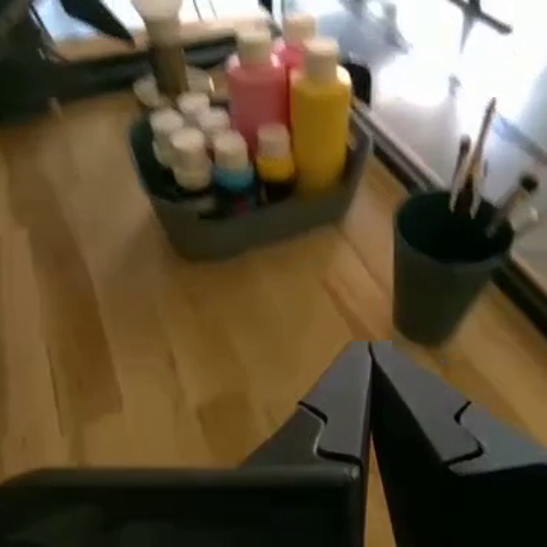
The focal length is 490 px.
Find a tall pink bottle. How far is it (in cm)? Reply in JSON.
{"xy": [256, 70], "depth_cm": 39.5}
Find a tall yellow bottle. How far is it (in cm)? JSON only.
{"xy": [321, 85], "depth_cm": 38.6}
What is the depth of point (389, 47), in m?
2.649
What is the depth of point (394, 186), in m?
0.531
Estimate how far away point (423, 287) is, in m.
0.337
